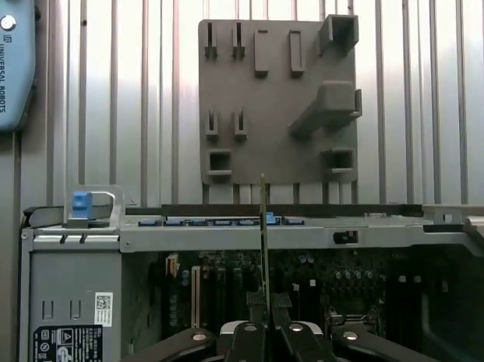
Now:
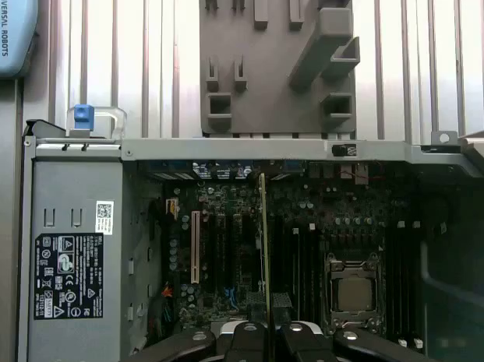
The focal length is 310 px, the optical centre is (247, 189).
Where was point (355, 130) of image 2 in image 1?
[356, 179]
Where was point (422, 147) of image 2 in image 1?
[424, 227]
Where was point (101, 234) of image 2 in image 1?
[100, 326]
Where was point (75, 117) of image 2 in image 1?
[73, 206]
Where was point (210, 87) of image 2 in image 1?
[209, 138]
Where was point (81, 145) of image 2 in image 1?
[79, 237]
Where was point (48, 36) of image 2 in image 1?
[46, 86]
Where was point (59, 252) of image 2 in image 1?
[58, 345]
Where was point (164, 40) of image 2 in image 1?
[163, 89]
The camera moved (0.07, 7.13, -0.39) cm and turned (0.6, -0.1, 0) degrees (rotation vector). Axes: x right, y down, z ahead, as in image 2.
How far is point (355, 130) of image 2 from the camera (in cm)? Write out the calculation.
Match in image 1: (356, 179)
Lens distortion: small
With the camera's turn undone = (356, 179) rotated by (-0.6, 0.1, 0) degrees = (357, 182)
Shift in y = 182 − 130 = 52 px
Pixels from centre = 182 − 189 = -7 px
Depth = (focal length × move down − pixels from centre × move ahead) / shift = (310 × 7.13 − (-7) × (-0.39)) / 52 = (2210.3 − 2.73) / 52 = 2207.57 / 52 = 42.5 cm
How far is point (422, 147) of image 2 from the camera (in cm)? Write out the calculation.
Match in image 1: (424, 227)
Lens distortion: small
With the camera's turn undone = (424, 227) rotated by (-0.6, 0.1, 0) degrees = (425, 230)
Shift in y = 230 − 147 = 83 px
Pixels from centre = 230 − 189 = 41 px
Depth = (focal length × move down − pixels from centre × move ahead) / shift = (310 × 7.13 − 41 × (-0.39)) / 83 = (2210.3 − (-15.99)) / 83 = 2226.29 / 83 = 26.8 cm
